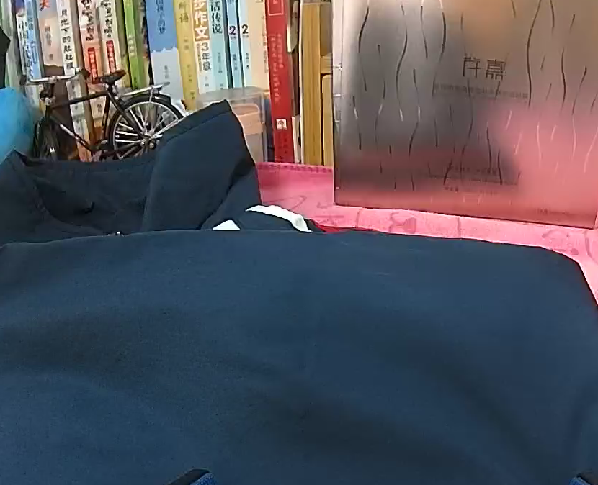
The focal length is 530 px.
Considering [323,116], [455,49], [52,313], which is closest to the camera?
[52,313]

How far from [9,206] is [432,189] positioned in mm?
255

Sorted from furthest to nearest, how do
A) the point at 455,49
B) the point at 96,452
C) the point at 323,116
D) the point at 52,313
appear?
the point at 323,116
the point at 455,49
the point at 52,313
the point at 96,452

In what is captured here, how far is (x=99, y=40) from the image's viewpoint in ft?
1.308

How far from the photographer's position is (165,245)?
191 mm

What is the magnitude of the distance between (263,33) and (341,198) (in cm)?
14.9

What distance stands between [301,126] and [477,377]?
26.2 centimetres

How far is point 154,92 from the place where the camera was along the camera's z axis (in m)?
0.403

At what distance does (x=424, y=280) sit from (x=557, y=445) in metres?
0.066

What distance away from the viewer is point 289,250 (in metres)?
0.182

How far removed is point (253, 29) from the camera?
1.256ft

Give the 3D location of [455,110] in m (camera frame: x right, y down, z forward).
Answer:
(0.085, -0.077, 0.292)

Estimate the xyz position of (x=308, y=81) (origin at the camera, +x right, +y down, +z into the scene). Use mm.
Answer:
(3, -109, 357)

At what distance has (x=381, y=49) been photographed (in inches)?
11.39

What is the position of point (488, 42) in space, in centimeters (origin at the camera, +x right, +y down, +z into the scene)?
(9.8, -11.4, 27.2)

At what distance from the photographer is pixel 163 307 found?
0.167 m

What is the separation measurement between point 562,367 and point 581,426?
20mm

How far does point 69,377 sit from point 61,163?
0.217m

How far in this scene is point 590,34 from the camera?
0.832 feet

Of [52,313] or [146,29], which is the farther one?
[146,29]

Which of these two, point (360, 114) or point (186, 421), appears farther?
point (360, 114)

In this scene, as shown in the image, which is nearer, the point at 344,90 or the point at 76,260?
the point at 76,260

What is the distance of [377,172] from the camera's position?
0.318m
